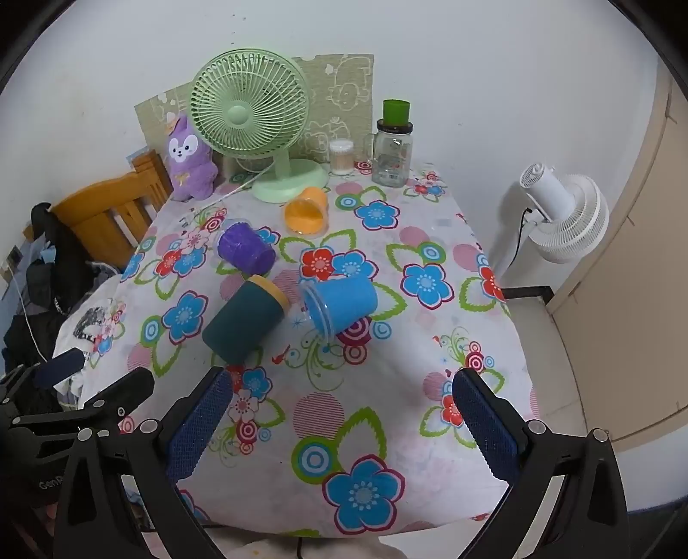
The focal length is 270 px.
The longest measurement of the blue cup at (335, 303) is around 86 millimeters.
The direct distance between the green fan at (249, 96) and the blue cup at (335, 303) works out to 338 millimeters.
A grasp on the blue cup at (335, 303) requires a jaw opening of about 58 millimeters.
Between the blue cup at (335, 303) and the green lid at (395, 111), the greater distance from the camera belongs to the green lid.
